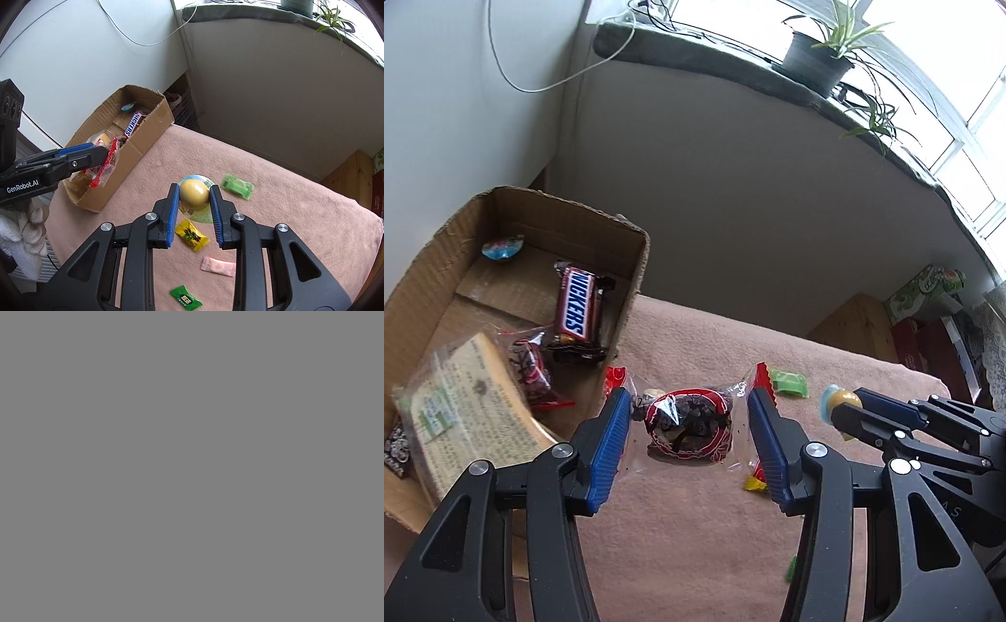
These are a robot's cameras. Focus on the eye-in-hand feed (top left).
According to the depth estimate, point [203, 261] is 16.2 cm from the camera.
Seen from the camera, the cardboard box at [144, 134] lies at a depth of 24.6 cm.
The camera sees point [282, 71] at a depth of 41.5 cm.
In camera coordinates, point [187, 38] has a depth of 50.0 cm.
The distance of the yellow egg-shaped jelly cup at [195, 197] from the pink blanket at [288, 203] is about 16.2 cm.
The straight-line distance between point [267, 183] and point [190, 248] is 14.9 cm.
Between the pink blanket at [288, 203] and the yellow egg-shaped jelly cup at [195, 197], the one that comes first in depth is the yellow egg-shaped jelly cup.
